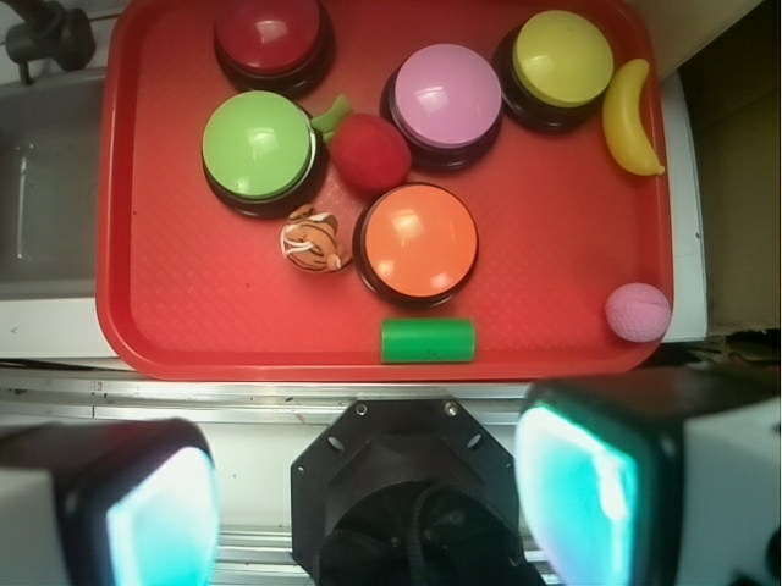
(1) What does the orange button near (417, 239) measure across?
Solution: About 7.2 cm.
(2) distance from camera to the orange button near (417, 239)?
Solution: About 25.5 cm.
